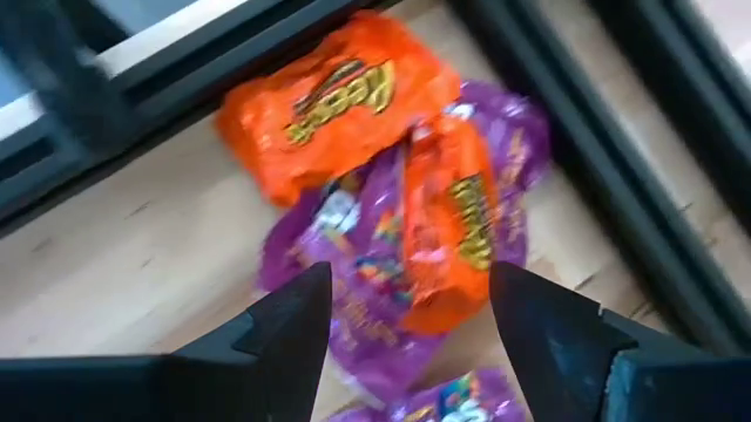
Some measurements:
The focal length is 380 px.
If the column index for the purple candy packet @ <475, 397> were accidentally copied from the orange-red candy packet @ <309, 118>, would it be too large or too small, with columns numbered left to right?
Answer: Too small.
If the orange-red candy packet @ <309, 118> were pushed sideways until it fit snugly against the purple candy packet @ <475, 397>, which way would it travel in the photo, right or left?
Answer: Right.
